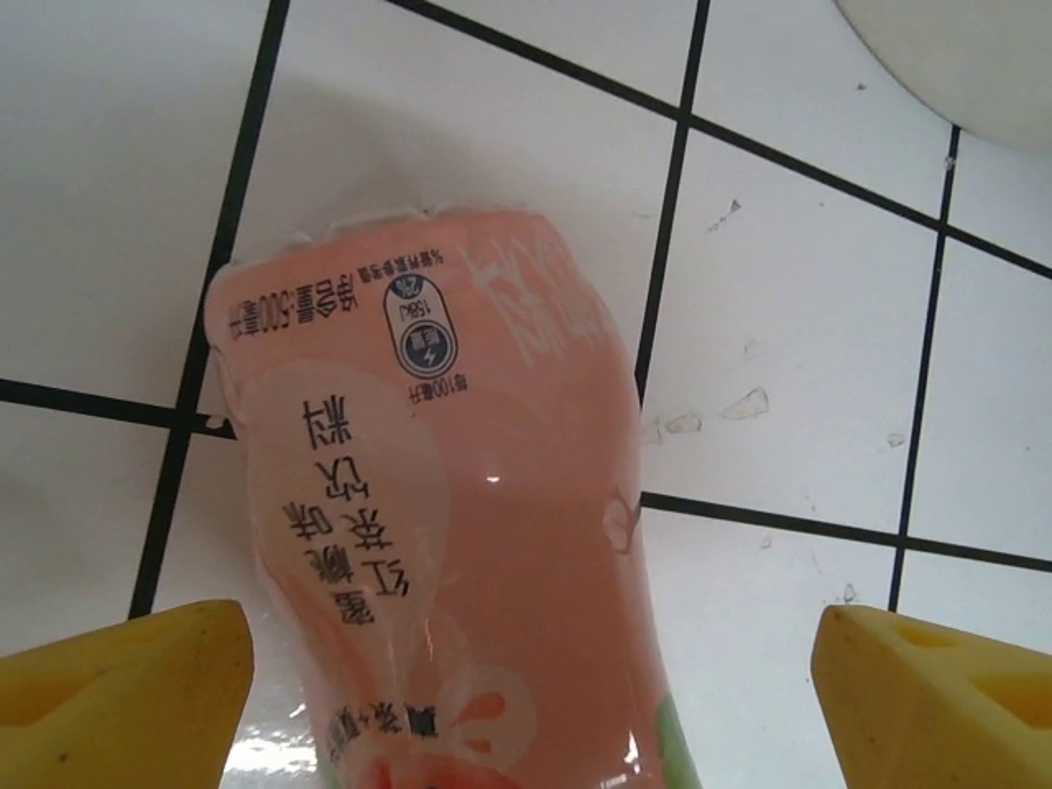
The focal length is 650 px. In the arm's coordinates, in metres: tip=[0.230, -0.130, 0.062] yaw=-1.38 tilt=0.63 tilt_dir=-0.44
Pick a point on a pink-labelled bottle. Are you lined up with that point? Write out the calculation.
Pink-labelled bottle: at (446, 544)
Where the gripper would land, going straight down: (532, 634)
Error right in the image ≈ -0.014 m
Error up in the image ≈ 0.015 m
Image right, in the arm's axes = (cos(yaw), sin(yaw)) = (cos(-1.38), sin(-1.38)) = (0.190, -0.982)
Image up, in the arm's axes = (-sin(yaw), cos(yaw)) = (0.982, 0.190)
Move = error right × image right + error up × image up = -0.014 × (0.190, -0.982) + 0.015 × (0.982, 0.190) = (0.012, 0.017) m
Target = tip + move = (0.230, -0.130) + (0.012, 0.017) = (0.242, -0.113) m
Length of the move = √(0.012² + 0.017²) = 0.021 m
Lined up (within 0.02 m)? 0.021 ≥ 0.02, so no
